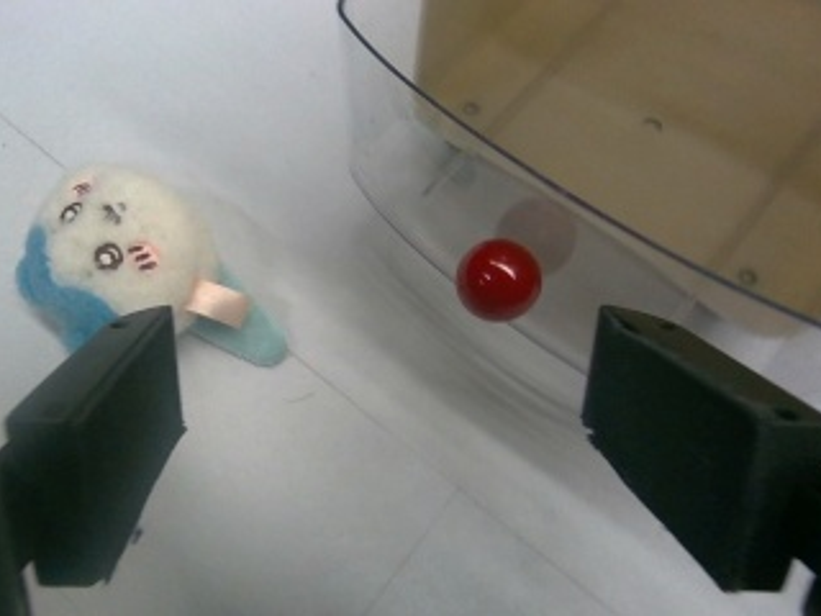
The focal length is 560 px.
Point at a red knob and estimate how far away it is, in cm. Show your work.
Pixel: (499, 278)
Edges: (457, 281), (542, 281)
Apparent span = 542 - 457 = 85 px
True span ~ 1.8 cm
Depth = focal length * true span / apparent span = 560 * 1.8 / 85 = 11.9 cm
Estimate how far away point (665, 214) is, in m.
0.161
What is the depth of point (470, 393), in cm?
16.5
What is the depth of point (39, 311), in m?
0.187
